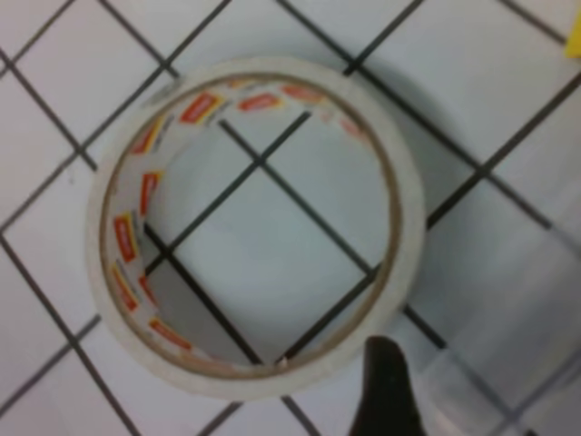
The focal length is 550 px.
Is it the spot at pixel <67, 108> or the spot at pixel <407, 332> that's closer to the camera? Answer: The spot at pixel <407, 332>.
From this vantage point, how far off is the spot at pixel <153, 177> in centimeters? No need to be exact. Answer: 17 cm.
Estimate the camera's range to the spot at pixel <34, 148>. [centimeters] No need to be exact. Answer: 19 cm.
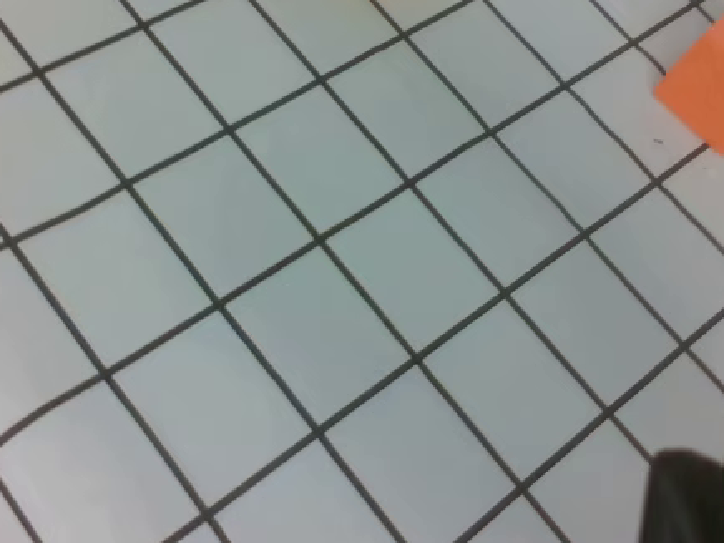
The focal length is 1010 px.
From this vantage point, how far off is the spot at pixel <585, 37> in centimeters? No need to be exact. Answer: 39 cm.
Estimate the camera's range to the spot at pixel <168, 459>. [centimeters] No need to be exact. Answer: 27 cm.
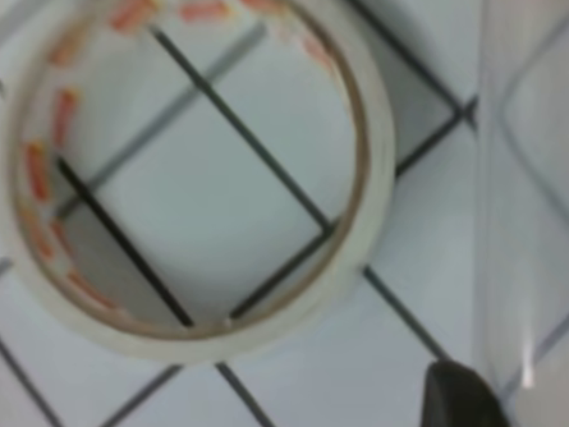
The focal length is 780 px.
From this vantage point, how far off is the spot at pixel <376, 141> in centimeters? No need to be exact. Answer: 16 cm.
Estimate the camera's range to the spot at pixel <18, 380>. [centimeters] No need to be exact. Answer: 19 cm.
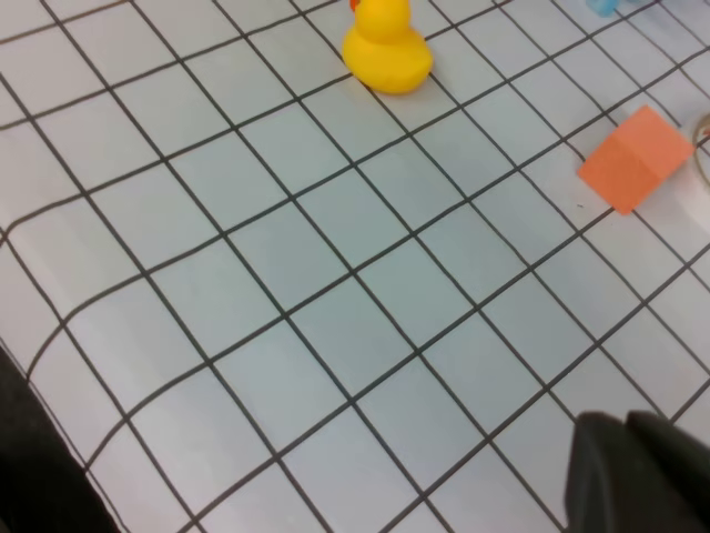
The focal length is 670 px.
From this vantage point, how far off is the spot at pixel <397, 94> in centimeters? No need to be exact. Answer: 37 cm.
Estimate the camera's range to the spot at pixel <530, 248>. [centimeters] No need to be exact. Answer: 35 cm.
